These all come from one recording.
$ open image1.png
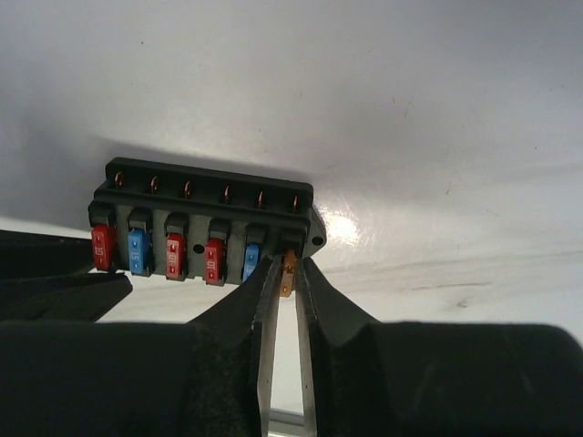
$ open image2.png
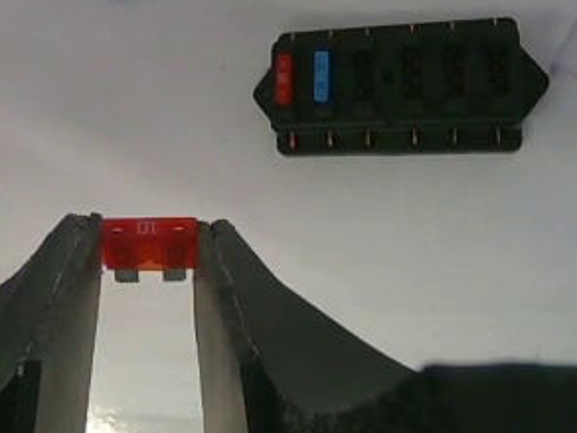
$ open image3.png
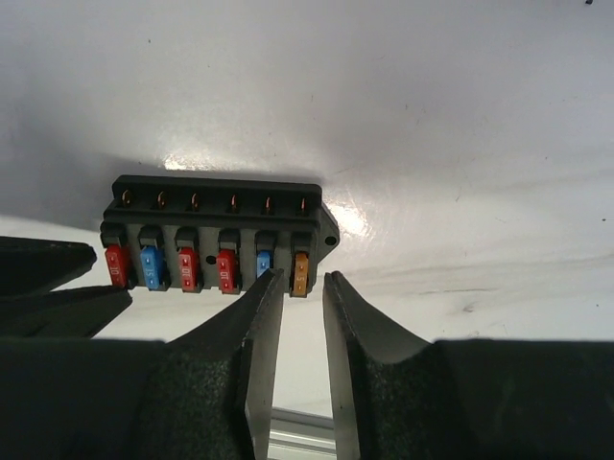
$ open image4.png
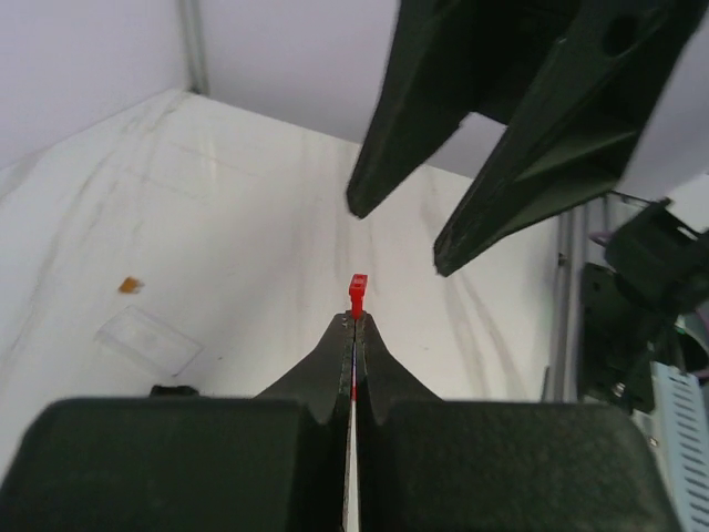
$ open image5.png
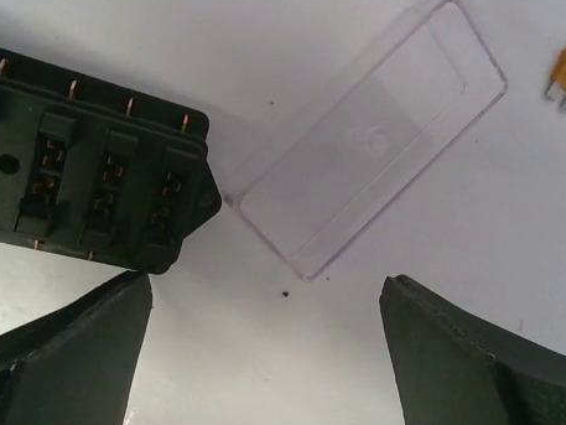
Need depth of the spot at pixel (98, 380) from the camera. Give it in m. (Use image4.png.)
Approx. 0.373 m.
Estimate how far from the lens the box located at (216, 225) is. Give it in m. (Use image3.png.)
Approx. 0.152 m.
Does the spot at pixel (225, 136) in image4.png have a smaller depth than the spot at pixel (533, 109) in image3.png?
No.
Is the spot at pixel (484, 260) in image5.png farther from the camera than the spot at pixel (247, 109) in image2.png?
No.
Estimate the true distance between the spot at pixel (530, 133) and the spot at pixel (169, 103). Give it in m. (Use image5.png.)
Approx. 0.138 m.
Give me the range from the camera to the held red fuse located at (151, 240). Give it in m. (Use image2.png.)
Approx. 0.141 m.
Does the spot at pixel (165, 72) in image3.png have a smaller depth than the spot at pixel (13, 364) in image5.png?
No.
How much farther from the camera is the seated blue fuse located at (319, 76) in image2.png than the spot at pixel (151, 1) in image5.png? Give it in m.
0.153 m.
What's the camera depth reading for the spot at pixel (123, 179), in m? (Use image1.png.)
Approx. 0.152 m.
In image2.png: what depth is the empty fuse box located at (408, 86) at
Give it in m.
Approx. 0.296 m.
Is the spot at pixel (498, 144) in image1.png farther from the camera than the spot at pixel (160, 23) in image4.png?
No.
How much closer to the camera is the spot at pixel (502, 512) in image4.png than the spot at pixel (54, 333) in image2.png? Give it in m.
0.059 m.
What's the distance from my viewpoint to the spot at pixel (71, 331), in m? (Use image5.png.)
Approx. 0.092 m.
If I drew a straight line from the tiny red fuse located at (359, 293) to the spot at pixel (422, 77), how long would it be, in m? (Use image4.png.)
Approx. 0.078 m.
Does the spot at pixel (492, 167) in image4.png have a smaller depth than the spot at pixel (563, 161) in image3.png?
Yes.
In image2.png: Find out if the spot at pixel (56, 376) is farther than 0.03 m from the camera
Yes.
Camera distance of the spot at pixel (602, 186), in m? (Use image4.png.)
Approx. 0.159 m.
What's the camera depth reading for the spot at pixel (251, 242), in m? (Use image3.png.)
Approx. 0.155 m.
